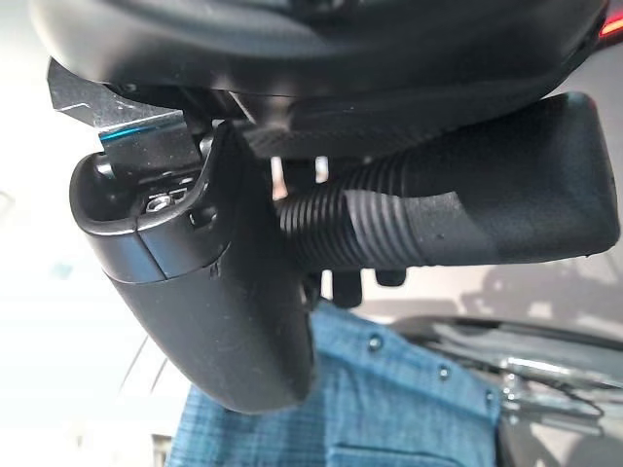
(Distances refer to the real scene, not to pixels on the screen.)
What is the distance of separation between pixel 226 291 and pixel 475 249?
0.180ft

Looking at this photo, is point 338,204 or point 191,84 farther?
point 338,204

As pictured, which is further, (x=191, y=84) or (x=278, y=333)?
(x=278, y=333)

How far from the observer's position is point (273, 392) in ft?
0.29

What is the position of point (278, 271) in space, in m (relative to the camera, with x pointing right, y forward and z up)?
(-0.008, 0.074, -0.007)

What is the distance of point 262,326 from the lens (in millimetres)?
73

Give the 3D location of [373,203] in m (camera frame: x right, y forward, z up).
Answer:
(0.015, 0.069, 0.009)

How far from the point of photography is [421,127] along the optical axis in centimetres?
6.1

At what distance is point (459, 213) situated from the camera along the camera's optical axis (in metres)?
0.06

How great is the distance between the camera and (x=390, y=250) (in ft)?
0.23

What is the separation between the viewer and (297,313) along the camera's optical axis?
3.33 inches

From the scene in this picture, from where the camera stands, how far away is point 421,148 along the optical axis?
6.5 cm

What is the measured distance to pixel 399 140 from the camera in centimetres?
6.6

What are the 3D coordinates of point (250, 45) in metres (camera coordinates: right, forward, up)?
(-0.009, 0.044, 0.030)

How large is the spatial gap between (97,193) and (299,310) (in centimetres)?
5.6

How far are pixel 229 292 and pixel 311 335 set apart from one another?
42 millimetres

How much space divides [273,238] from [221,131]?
2.6 centimetres

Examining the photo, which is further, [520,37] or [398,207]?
[398,207]

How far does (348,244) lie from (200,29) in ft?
0.17

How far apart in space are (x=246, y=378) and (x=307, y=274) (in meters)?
0.03

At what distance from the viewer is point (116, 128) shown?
56 mm
